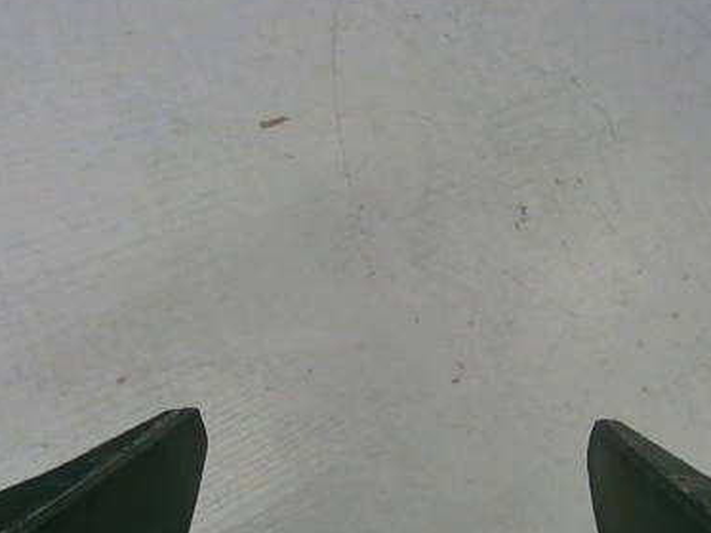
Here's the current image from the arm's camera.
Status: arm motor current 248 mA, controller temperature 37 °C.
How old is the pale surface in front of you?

I can't tell its age from a photo.

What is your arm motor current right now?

My arm motor current is 248 mA.

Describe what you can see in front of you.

I see a pale grey, flat surface marked with scratches, small dark specks and a little brown mark or fragment near the top. Two dark gripper fingers reach in from the bottom left and bottom right corners. Nothing is held between them.

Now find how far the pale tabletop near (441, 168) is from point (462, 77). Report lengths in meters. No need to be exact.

About 0.05 meters

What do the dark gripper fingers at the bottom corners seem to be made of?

Possibly plastic or rubber.

